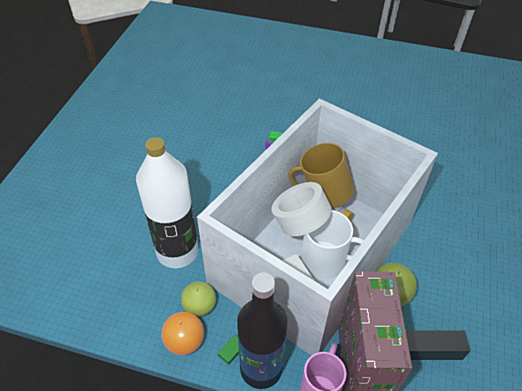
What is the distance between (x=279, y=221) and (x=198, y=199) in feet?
0.848

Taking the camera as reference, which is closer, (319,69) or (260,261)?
(260,261)

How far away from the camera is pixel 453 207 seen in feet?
3.758

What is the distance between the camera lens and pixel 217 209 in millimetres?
864

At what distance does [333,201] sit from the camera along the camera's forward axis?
1038 millimetres

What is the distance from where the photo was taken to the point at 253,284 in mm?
674

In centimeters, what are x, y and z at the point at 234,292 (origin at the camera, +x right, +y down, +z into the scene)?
(-5.0, 18.1, 95.5)

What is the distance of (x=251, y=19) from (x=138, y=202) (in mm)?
795

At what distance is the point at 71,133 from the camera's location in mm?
1286

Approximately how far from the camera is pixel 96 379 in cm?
166.6

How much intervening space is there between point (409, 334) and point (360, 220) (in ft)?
0.944

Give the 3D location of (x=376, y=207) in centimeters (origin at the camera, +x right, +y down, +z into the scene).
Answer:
(25.5, 2.6, 112.8)

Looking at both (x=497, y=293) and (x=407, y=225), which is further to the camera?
(x=407, y=225)

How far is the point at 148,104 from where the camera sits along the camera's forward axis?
53.55 inches

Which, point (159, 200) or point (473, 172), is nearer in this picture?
point (159, 200)

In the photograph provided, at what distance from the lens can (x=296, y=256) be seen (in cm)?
98.5

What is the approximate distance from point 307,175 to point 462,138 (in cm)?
51.6
